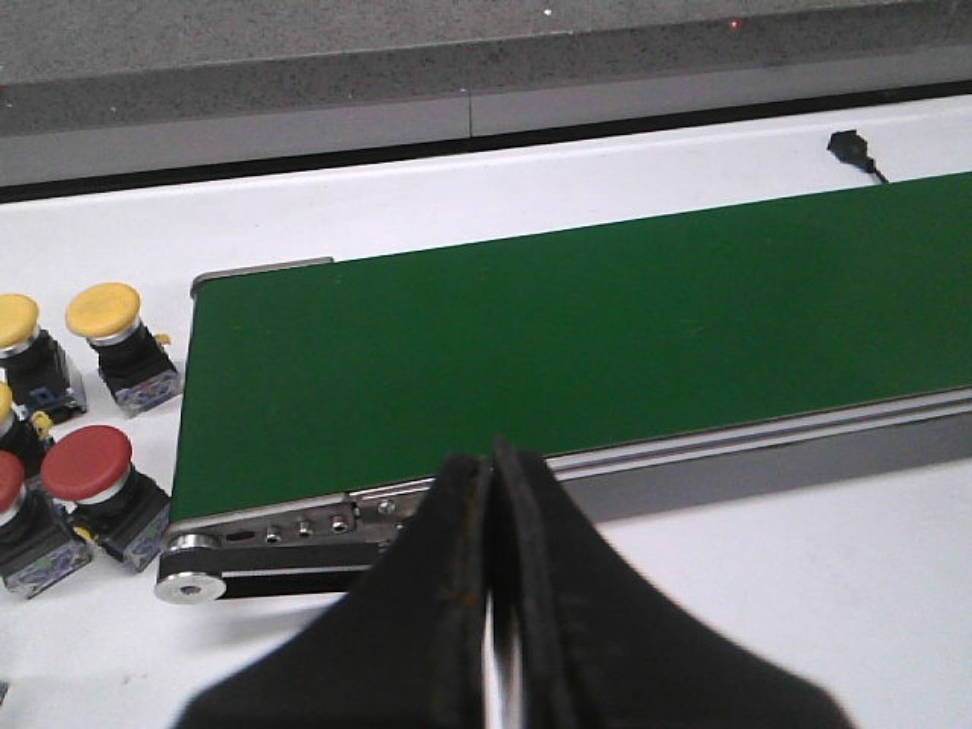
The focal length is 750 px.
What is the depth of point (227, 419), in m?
0.359
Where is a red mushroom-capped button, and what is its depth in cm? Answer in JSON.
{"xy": [87, 463], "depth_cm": 33.6}
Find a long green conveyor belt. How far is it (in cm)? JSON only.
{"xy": [608, 334], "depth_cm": 38.9}
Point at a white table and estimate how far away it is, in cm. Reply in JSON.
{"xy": [788, 608], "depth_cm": 36.5}
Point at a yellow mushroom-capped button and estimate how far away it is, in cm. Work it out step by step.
Pixel: (105, 310)
Opposite edges: (66, 312), (138, 312)
Size in pixels = 138 − 66 = 72 px
Real size ≈ 3.8 cm
Depth = focal length × real size ÷ size in pixels = 750 × 3.8 ÷ 72 = 39.6 cm
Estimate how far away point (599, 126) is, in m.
0.625
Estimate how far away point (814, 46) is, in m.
0.595
